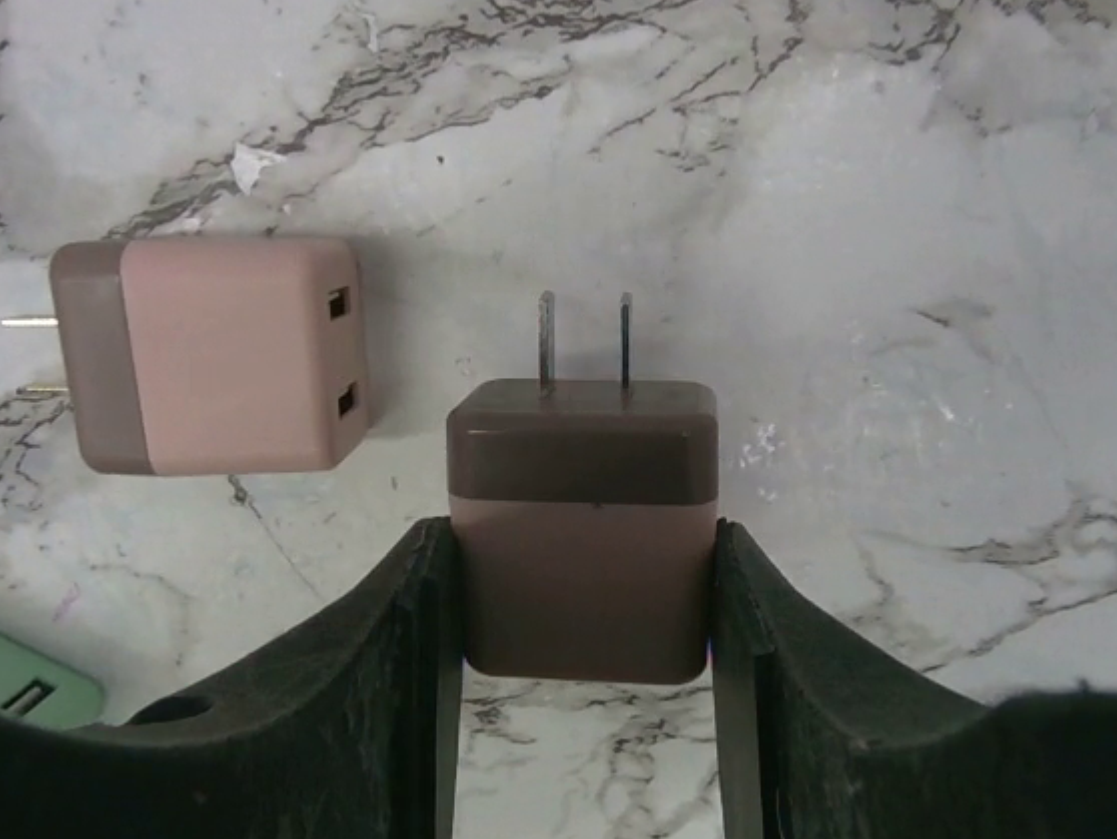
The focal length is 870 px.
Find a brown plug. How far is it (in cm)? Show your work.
Position in the image: (583, 455)
Endpoints: (449, 487), (715, 487)
Span in the image = 715 - 449 = 266 px
Real span ≈ 4.1 cm
Distance from the camera = focal length * real span / span in the image = 870 * 4.1 / 266 = 13.4 cm
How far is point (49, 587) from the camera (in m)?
0.189
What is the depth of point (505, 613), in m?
0.139
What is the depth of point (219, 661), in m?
0.192
